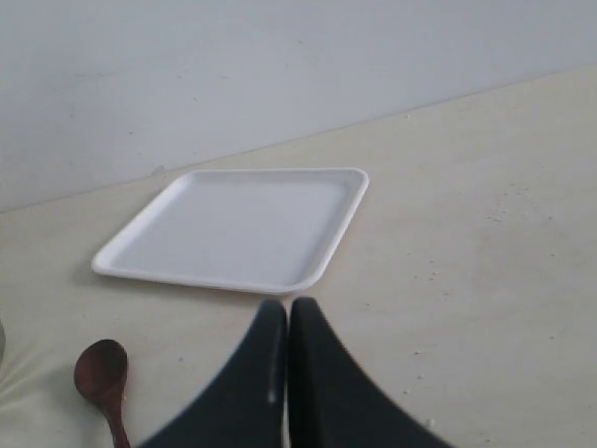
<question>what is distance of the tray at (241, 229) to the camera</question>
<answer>52.9 centimetres</answer>
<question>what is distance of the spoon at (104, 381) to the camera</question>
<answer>38.5 centimetres</answer>
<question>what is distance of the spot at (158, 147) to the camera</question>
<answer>68.3 centimetres</answer>
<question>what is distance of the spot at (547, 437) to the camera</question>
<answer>28.6 centimetres</answer>
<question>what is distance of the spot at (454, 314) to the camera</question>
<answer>37.1 centimetres</answer>
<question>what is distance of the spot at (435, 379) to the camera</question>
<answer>33.2 centimetres</answer>
